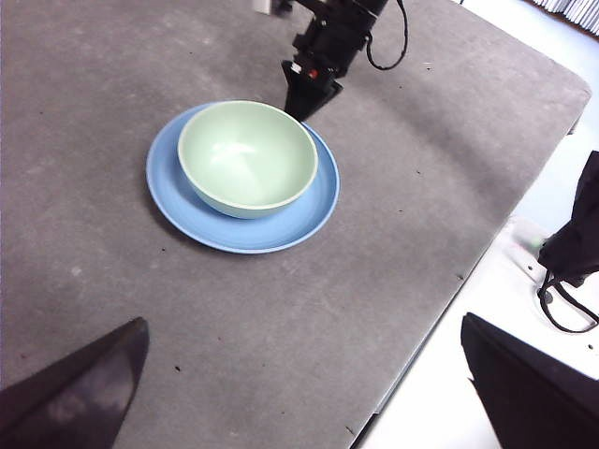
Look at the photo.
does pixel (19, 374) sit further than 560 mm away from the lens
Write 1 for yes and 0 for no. 0
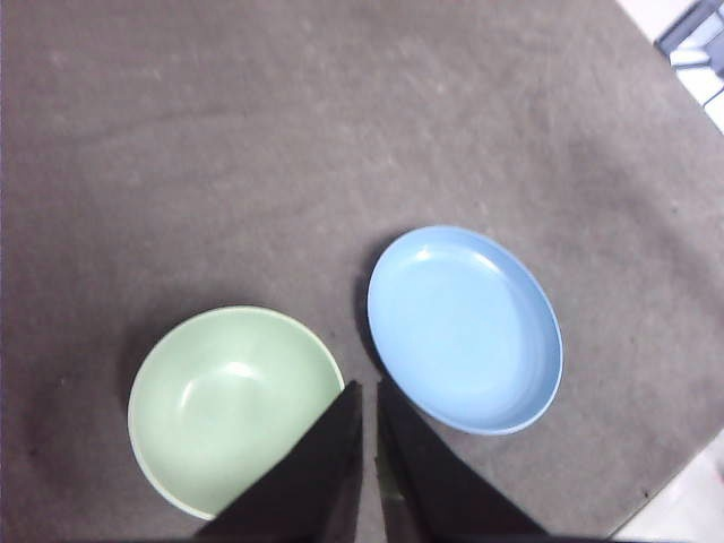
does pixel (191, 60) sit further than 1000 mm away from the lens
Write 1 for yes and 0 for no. 0
